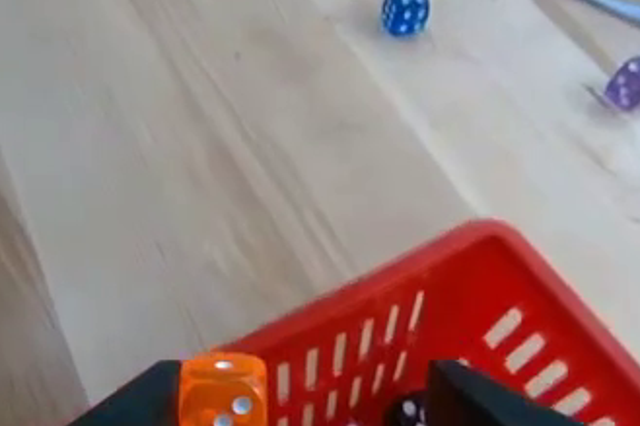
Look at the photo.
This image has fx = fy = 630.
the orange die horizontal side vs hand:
left
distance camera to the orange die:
0.10 meters
